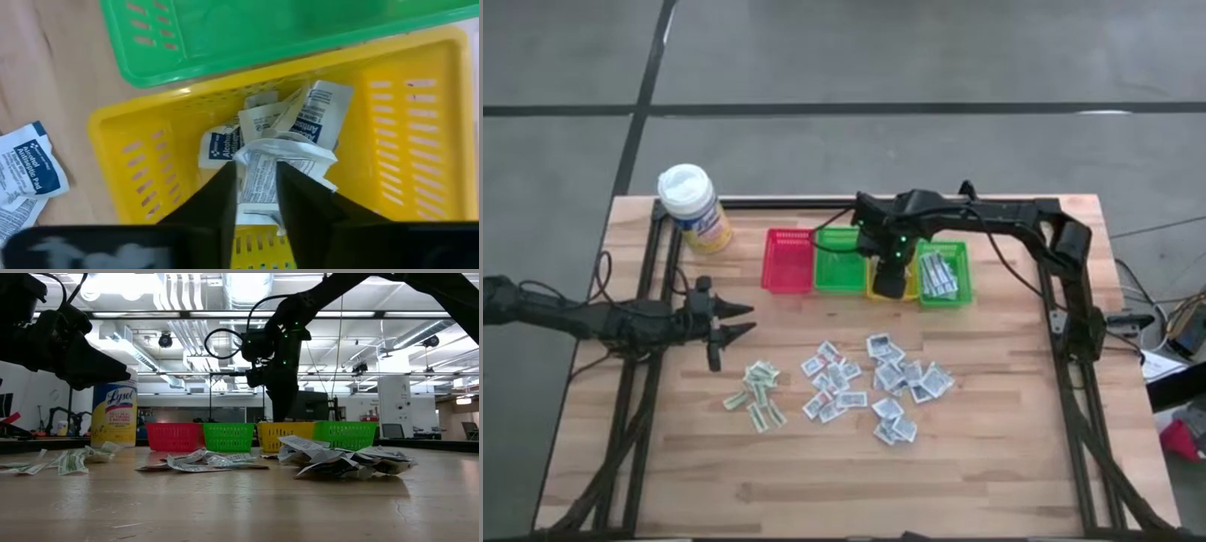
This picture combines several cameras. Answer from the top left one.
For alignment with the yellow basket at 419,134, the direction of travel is right.
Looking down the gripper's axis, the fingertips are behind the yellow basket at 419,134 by 18 mm.
